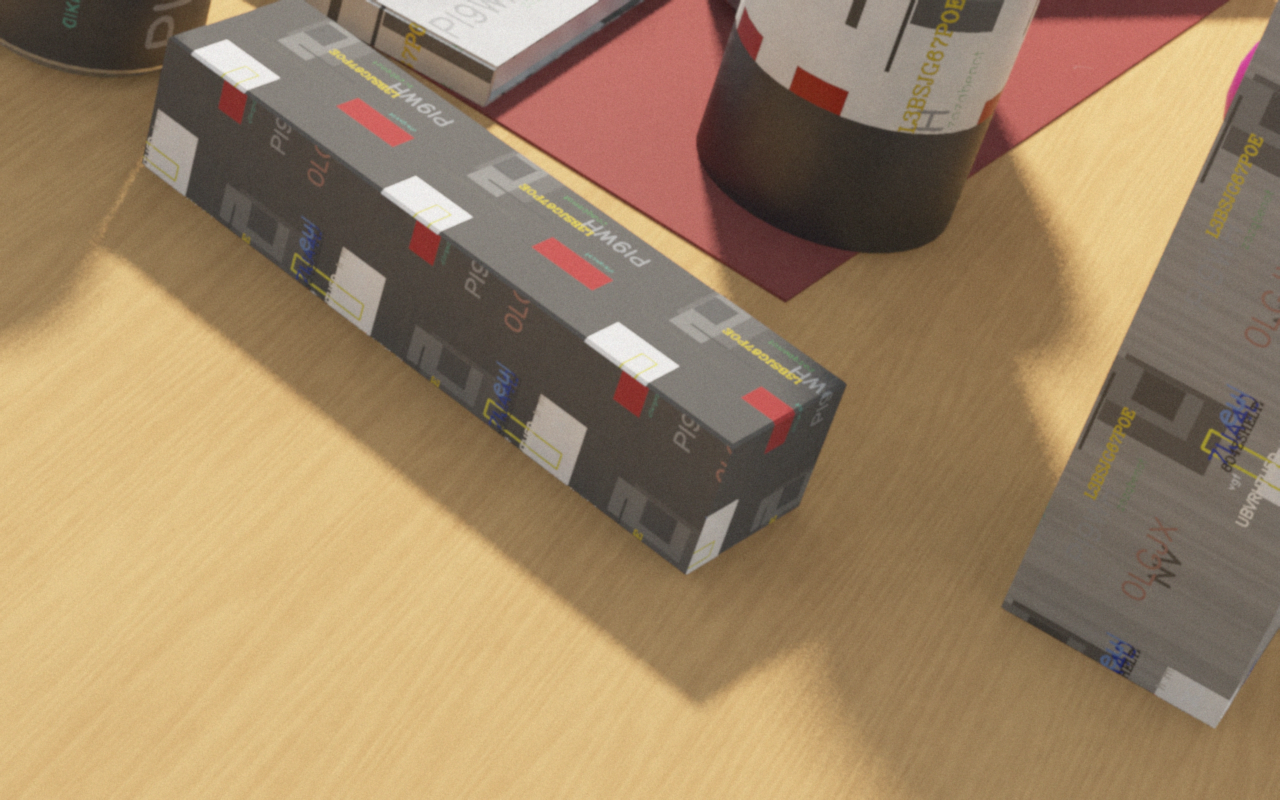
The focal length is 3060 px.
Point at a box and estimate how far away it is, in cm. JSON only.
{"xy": [492, 279], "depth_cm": 71.4}
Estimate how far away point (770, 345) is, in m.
0.72
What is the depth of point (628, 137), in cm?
85.3
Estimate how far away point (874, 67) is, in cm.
80.3
